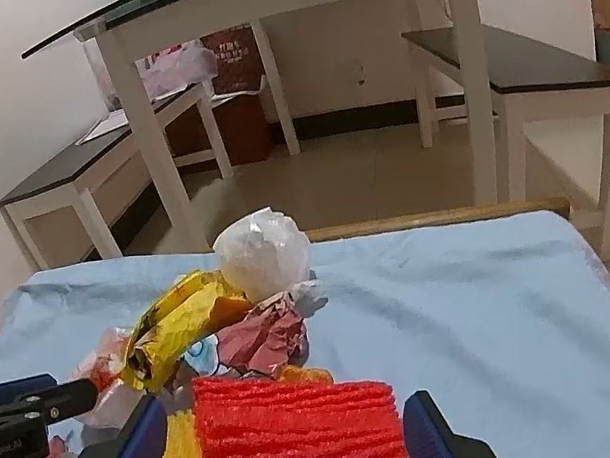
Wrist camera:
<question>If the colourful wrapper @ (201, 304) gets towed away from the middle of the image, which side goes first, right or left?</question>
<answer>Left.</answer>
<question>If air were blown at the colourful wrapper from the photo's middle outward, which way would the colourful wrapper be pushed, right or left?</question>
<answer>Left.</answer>
